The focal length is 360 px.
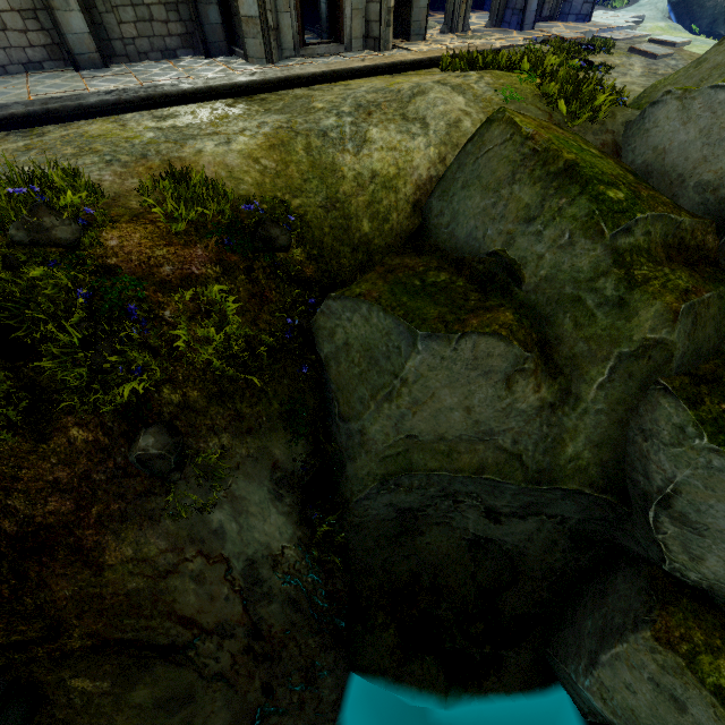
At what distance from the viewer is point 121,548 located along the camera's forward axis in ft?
14.9

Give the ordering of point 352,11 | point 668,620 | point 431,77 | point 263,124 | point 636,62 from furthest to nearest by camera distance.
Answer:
point 636,62 → point 352,11 → point 431,77 → point 263,124 → point 668,620

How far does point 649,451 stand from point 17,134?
11.2 meters

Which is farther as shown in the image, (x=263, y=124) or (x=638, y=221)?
(x=263, y=124)

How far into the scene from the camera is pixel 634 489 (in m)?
4.75

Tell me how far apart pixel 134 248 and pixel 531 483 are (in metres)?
6.57

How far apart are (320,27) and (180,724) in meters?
17.5

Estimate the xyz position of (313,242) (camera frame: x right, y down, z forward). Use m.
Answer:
(-0.86, -2.09, 6.34)

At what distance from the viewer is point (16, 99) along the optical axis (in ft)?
23.9

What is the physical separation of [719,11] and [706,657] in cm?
2644

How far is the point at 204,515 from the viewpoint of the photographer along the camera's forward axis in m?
5.00

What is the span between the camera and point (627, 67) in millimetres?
11234

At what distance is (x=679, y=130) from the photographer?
18.8 ft

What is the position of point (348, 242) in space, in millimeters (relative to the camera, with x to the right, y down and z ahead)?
(-259, -2188, 6637)

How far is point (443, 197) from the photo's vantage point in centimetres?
632

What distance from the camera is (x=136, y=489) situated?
459 centimetres

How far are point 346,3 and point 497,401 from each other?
1171 cm

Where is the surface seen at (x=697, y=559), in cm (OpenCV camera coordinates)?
(418, 246, 453)

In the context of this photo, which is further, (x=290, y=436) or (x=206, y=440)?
(x=290, y=436)

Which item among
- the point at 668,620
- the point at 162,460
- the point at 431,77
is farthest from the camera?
the point at 431,77

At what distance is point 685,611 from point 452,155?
7.86 m

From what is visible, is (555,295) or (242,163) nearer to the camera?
(555,295)

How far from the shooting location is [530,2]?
12.8 m
